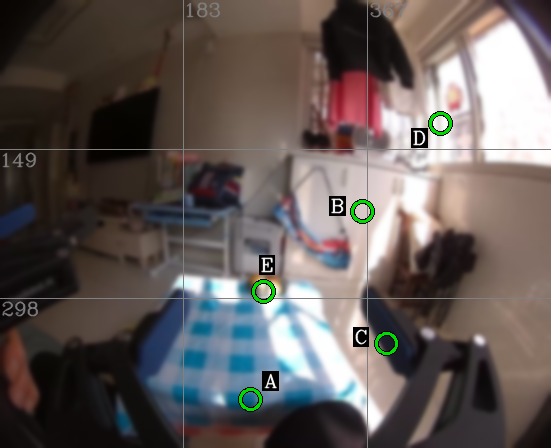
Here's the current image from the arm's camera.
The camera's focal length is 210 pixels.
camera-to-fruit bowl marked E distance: 0.7 metres
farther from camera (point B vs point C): Point B
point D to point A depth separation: 1.1 metres
